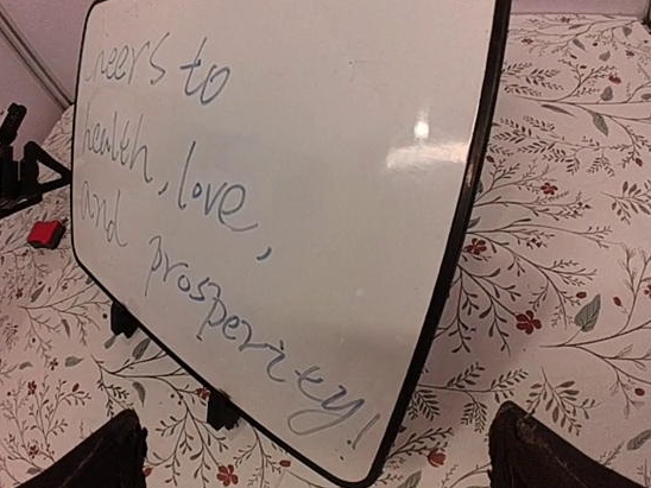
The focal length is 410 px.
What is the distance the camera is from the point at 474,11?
133 millimetres

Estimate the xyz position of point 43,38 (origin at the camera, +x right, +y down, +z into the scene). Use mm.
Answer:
(-597, -431, 635)

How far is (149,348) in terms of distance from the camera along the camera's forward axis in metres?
0.349

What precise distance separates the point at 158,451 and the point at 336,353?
0.207 meters

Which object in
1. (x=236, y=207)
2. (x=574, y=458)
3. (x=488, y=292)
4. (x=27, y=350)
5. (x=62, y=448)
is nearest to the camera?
(x=574, y=458)

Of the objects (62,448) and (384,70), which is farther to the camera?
(62,448)

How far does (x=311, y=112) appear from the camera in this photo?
0.187 m

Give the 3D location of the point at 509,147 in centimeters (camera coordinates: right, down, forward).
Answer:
(17.7, -9.1, 35.5)

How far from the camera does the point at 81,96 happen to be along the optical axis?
0.352 meters

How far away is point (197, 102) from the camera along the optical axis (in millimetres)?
236

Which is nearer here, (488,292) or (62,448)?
(488,292)

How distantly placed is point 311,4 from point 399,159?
91 mm

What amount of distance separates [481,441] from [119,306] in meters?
0.327

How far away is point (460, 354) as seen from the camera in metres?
0.273

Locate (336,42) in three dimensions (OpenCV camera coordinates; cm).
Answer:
(0.6, -9.3, 17.1)

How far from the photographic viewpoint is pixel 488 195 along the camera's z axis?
335 millimetres

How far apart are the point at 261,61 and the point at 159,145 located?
11.3cm

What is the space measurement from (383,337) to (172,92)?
0.208m

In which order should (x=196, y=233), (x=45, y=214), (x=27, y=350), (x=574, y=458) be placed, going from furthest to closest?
(x=45, y=214) → (x=27, y=350) → (x=196, y=233) → (x=574, y=458)

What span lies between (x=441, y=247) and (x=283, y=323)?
103 mm

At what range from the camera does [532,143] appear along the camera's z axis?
0.350 meters

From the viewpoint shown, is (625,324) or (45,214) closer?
(625,324)

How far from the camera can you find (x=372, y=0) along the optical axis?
0.156 m
